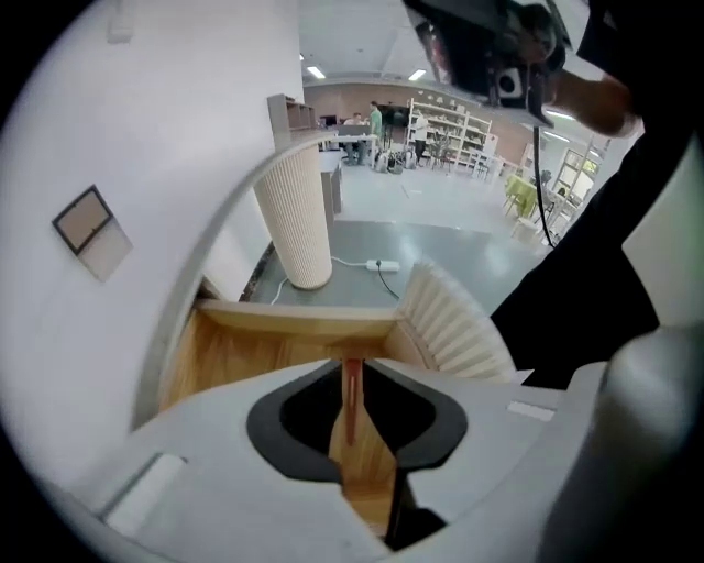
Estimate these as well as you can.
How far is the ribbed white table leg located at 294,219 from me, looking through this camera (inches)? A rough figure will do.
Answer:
25
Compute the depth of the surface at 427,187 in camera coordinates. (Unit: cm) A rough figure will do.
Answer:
276
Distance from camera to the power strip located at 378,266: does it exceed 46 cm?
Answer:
yes
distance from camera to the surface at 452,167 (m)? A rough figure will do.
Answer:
3.72
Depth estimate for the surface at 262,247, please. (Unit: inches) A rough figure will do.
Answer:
43
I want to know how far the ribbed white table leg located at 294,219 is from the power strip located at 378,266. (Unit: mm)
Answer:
621
